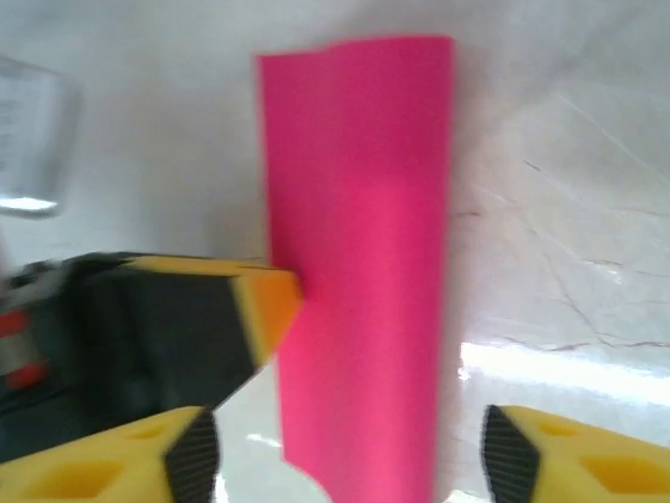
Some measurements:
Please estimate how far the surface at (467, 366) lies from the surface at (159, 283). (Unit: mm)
112 mm
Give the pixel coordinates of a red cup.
no red cup visible
